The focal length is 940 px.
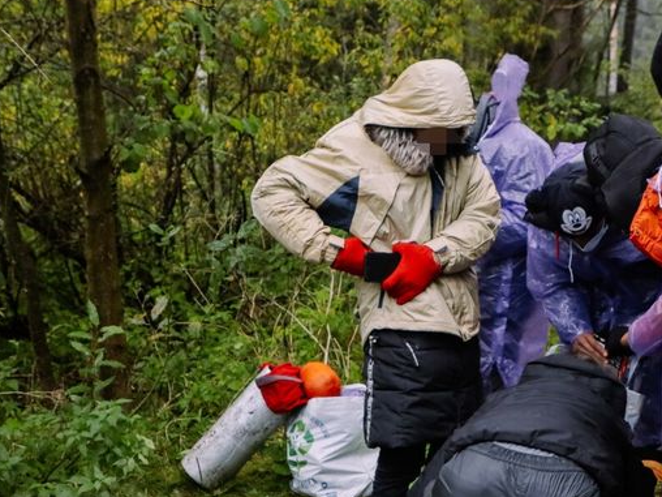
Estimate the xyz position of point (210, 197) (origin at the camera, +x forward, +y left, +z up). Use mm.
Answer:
(6721, 823, 336)

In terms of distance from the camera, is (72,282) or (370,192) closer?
(370,192)

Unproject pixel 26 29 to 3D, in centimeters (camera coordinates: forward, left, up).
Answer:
(573, 172, 123)

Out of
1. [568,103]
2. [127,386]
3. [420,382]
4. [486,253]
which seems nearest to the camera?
[420,382]

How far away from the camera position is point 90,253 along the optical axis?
15.9 feet

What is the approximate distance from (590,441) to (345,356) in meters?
3.24

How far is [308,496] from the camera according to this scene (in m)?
4.81

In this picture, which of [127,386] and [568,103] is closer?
[127,386]

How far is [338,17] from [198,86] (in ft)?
10.3

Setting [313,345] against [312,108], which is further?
[312,108]

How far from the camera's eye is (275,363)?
567 cm

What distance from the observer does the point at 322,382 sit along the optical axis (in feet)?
15.6

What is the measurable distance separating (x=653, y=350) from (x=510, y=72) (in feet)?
6.49

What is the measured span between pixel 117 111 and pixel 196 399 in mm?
2182

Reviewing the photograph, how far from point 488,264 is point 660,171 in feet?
5.50

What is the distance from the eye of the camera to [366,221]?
3684 mm

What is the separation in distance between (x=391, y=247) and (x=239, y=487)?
1.92m

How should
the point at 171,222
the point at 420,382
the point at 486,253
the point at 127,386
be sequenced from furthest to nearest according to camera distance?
1. the point at 171,222
2. the point at 127,386
3. the point at 486,253
4. the point at 420,382

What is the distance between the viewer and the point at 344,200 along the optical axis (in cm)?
372

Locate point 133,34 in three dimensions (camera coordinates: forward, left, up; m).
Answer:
(6.28, 1.23, 1.33)

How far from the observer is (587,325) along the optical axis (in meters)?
3.83

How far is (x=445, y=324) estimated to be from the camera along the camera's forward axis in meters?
3.56

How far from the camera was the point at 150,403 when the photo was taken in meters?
5.41
